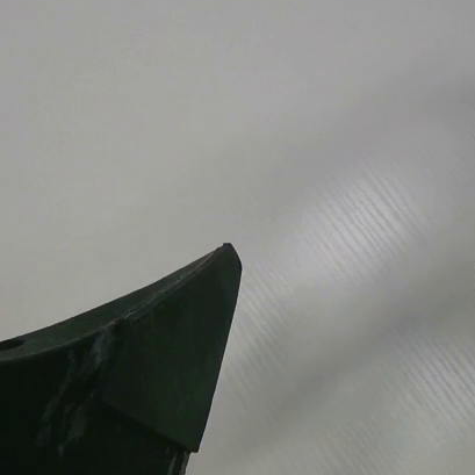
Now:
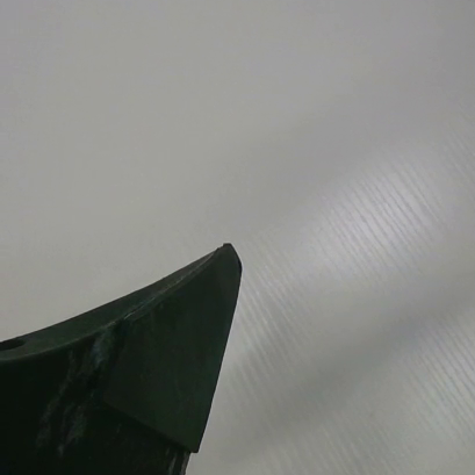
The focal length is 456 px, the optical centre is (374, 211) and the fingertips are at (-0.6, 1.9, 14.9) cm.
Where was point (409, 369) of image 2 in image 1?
[386, 376]
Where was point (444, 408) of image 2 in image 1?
[422, 412]
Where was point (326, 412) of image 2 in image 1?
[321, 415]
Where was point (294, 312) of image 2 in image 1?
[287, 316]
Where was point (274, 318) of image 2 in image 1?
[268, 321]
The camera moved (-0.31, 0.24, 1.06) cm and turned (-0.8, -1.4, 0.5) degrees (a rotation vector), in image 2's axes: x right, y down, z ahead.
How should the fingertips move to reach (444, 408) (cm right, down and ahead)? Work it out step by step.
In image 1: (422, 412)
Lens distortion: small
Without the rotation = (422, 412) rotated by (0.8, 1.4, -0.5) degrees = (435, 405)
Disparity in x = 435 − 444 = -9 px, too small to triangulate
Depth by eye ≈ 24.9 cm
Right of the camera = (x − centre x) × depth / focal length = (444 − 374) × 24.9 / 456 = 3.8 cm
Down from the camera = (y − centre y) × depth / focal length = (408 − 211) × 24.9 / 456 = 10.8 cm
From the fingertips = (right, down, depth) − fingertips = (3.8, 10.8, 24.9) − (-0.6, 1.9, 14.9) = (4.4, 8.9, 10.0) cm
Between the fingers? no
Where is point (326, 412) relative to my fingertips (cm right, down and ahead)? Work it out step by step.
In image 1: (321, 415)
Lens distortion: small
Without the rotation = (321, 415) rotated by (0.8, 1.4, -0.5) degrees = (334, 407)
Disparity in x = 334 − 326 = 8 px, too small to triangulate
Depth by eye ≈ 23.7 cm
Right of the camera ≈ -2.5 cm
Down from the camera ≈ 10.6 cm
From the fingertips = (right, down, depth) − fingertips = (-2.5, 10.6, 23.7) − (-0.6, 1.9, 14.9) = (-1.9, 8.7, 8.8) cm
Between the fingers? no
